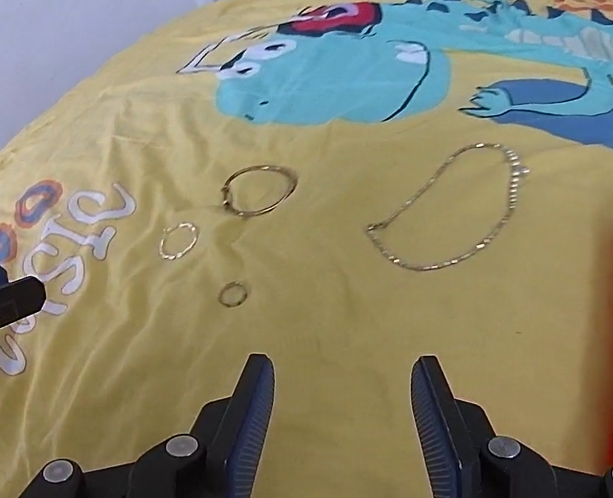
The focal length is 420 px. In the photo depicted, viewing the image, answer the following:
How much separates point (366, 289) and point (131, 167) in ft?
1.082

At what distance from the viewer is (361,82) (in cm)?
48.1

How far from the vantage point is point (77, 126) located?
0.617 m

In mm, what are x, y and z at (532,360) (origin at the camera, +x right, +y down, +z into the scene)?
(130, 65, 214)

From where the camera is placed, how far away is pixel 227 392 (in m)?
0.247

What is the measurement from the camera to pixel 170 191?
0.414m

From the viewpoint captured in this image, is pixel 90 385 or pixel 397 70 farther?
pixel 397 70

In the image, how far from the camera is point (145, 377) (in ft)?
0.871

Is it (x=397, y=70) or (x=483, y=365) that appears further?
(x=397, y=70)

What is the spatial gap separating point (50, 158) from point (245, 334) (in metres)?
0.497

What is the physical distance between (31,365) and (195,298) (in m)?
0.159

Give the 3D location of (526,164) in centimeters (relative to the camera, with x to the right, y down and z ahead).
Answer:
(18.5, -7.3, 32.0)

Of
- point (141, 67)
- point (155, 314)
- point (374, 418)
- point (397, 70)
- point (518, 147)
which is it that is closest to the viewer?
point (374, 418)

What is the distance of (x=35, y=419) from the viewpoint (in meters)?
0.252

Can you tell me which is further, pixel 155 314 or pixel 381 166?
pixel 381 166

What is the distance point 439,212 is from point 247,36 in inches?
23.97

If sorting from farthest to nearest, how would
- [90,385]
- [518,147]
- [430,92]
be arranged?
[430,92]
[518,147]
[90,385]

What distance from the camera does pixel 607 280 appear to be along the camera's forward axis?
0.231 m

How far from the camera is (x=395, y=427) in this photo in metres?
0.211

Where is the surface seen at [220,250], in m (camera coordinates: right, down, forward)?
(-0.069, 0.001, 0.336)

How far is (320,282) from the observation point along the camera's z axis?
11.46 inches

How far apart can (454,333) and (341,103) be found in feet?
1.001

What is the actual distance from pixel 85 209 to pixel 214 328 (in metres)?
0.252
